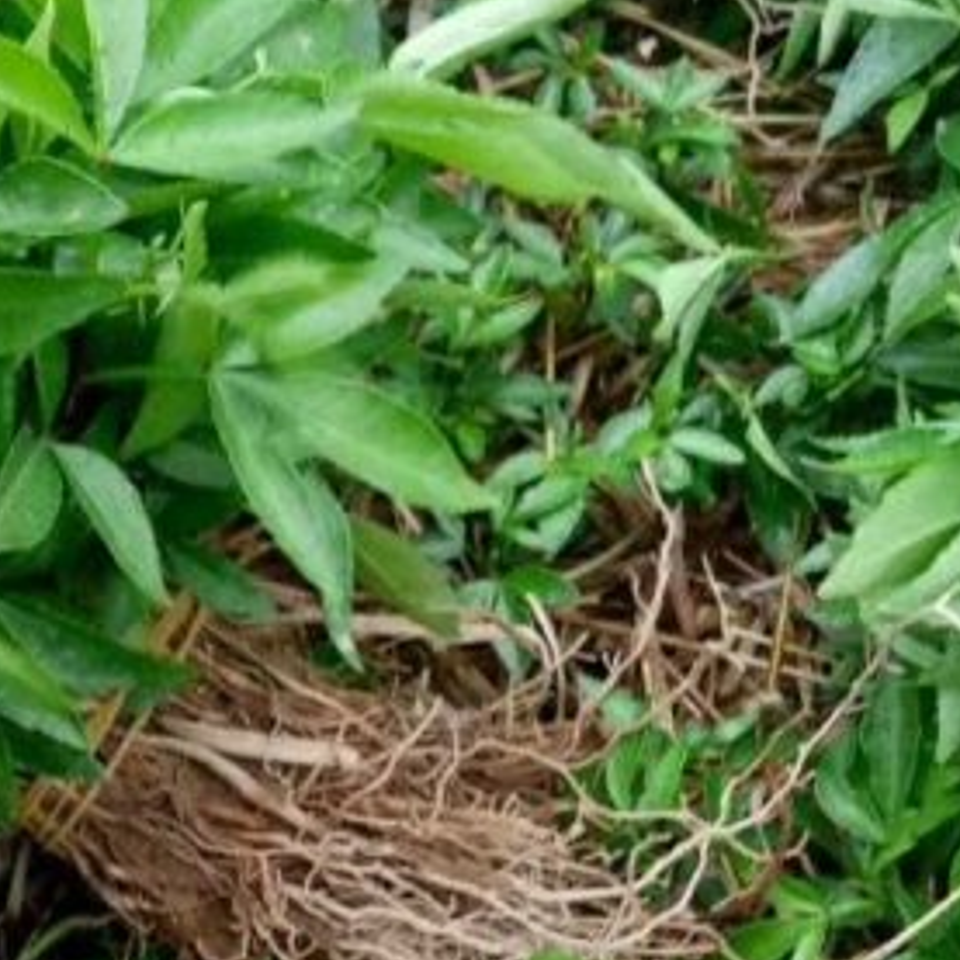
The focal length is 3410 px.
Give me the range from the camera to the bundle of seedlings seen at (441, 833).
51.1 centimeters, roughly.
